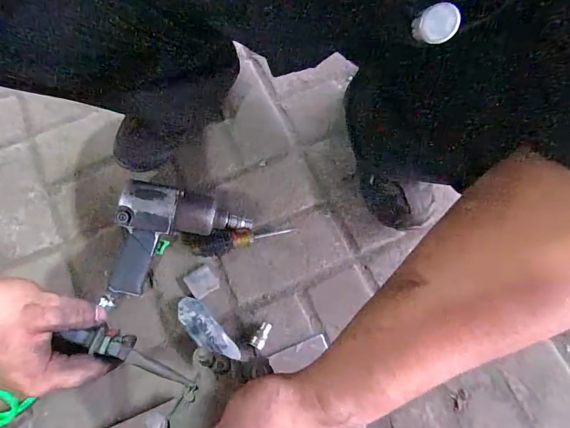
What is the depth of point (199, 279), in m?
0.59
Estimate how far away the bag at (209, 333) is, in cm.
56.9
